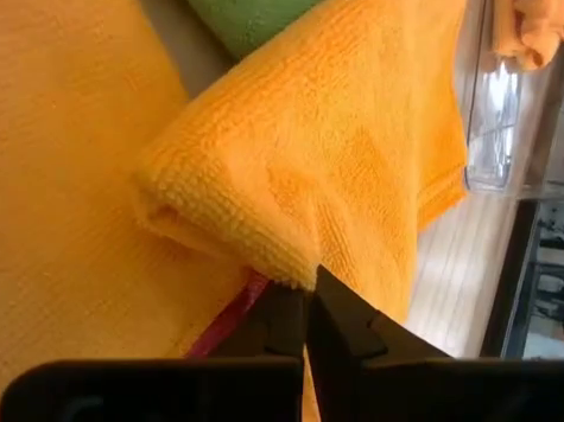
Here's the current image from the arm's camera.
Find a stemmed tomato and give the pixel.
I don't see the stemmed tomato anywhere in the frame.

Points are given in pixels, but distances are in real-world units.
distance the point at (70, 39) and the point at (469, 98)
30.1 centimeters.

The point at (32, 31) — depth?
8.0 centimeters.

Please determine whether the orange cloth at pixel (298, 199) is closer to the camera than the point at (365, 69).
Yes.

